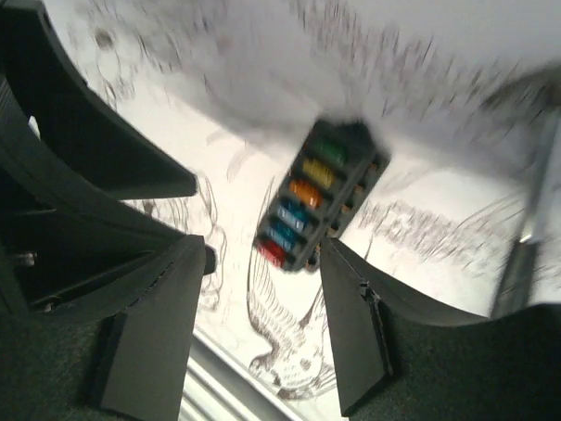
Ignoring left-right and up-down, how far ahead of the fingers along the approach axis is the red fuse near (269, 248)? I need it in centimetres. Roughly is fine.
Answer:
Roughly 4 cm.
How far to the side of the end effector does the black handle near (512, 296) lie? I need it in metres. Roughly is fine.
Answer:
Right 0.14 m.
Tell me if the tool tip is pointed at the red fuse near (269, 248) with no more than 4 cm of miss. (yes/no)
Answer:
No.
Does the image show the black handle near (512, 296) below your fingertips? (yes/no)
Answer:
Yes.
